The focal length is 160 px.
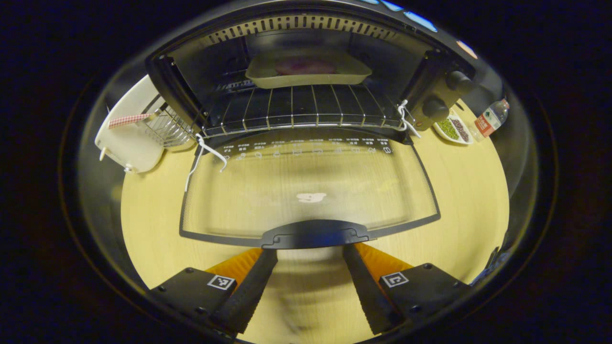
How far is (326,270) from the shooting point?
135 mm

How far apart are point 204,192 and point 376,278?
0.699 ft

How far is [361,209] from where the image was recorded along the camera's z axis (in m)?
0.161

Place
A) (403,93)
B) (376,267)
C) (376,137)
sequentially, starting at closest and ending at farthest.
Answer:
(376,267) → (403,93) → (376,137)

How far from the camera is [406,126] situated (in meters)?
0.152

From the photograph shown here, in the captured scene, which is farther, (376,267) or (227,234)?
(227,234)

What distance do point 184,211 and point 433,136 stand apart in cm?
43.4

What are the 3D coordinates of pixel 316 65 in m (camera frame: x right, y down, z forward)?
(0.016, -0.175, 0.164)

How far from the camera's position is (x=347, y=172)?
18.0 cm

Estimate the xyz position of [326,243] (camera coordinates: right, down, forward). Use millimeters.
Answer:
(16, 61, 108)

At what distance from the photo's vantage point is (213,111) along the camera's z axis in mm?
164

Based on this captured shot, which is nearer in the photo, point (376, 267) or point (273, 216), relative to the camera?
point (376, 267)

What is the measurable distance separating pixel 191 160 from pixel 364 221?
265 millimetres

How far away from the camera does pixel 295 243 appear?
0.109m

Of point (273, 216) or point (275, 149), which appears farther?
point (275, 149)

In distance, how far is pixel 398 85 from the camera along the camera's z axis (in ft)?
0.427

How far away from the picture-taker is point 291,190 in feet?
0.564

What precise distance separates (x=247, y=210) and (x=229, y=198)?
0.098 ft

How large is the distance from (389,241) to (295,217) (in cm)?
11.7

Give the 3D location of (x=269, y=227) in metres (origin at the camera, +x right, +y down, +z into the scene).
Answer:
(-0.040, 0.065, 0.155)

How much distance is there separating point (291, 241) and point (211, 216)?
0.117 metres

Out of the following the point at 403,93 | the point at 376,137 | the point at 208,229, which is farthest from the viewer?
the point at 376,137

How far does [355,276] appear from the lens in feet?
0.288
